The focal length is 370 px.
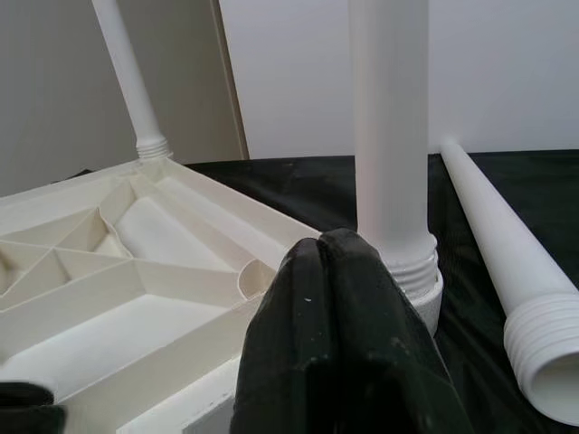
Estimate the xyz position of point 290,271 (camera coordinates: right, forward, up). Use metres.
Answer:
(0.000, 0.072, -0.012)

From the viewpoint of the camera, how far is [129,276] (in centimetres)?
28.0

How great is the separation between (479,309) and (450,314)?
0.71 inches

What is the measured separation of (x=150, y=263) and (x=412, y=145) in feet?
0.694

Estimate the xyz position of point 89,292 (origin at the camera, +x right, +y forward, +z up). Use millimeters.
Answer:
(-145, 261, -58)

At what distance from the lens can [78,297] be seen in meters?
0.257

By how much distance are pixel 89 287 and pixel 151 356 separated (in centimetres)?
12.5

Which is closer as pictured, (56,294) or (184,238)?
(56,294)

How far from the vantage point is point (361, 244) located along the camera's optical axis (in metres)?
0.076

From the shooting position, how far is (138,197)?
17.21 inches

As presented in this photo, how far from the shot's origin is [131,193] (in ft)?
1.416

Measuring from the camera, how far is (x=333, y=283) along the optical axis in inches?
2.77

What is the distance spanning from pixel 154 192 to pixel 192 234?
0.397ft

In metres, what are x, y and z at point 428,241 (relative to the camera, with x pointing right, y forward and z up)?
(0.072, 0.188, -0.015)

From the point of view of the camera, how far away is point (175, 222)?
37.7 centimetres

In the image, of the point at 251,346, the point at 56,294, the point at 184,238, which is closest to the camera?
the point at 251,346

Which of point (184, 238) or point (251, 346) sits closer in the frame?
point (251, 346)

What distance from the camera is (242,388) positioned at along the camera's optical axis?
2.41 inches

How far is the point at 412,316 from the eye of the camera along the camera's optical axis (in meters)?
0.066

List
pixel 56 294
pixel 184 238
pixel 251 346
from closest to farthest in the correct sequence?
pixel 251 346 → pixel 56 294 → pixel 184 238

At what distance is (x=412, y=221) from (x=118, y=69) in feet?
1.483
